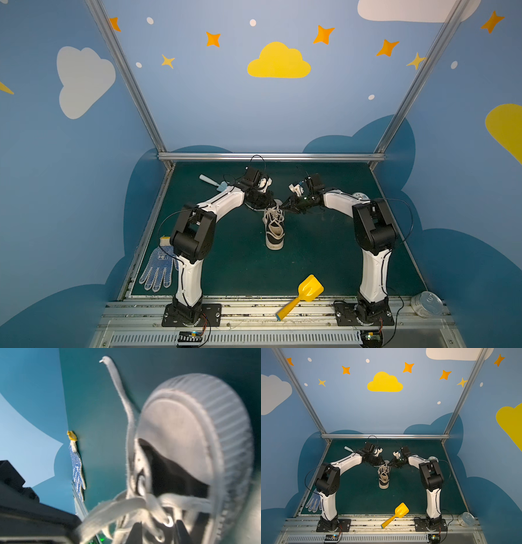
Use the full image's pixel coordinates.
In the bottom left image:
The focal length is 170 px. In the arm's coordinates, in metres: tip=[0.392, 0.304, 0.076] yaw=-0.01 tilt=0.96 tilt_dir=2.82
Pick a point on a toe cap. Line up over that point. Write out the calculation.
Toe cap: at (194, 429)
Where the gripper would land: (175, 516)
Offset right in the image ≈ 0.007 m
Offset up in the image ≈ 0.051 m
Image right, in the arm's axes = (cos(yaw), sin(yaw)) = (cos(-0.01), sin(-0.01)) = (1.000, -0.010)
Image up, in the arm's axes = (-sin(yaw), cos(yaw)) = (0.010, 1.000)
Move = offset right * image right + offset up * image up = 0.007 * (1.000, -0.010) + 0.051 * (0.010, 1.000) = (0.008, 0.051) m
New position = tip + move = (0.392, 0.304) + (0.008, 0.051) = (0.400, 0.355) m
Length of the move = sqrt(0.008^2 + 0.051^2) = 0.052 m
Lined up before moving (within 0.02 m)? 0.052 >= 0.02, so no
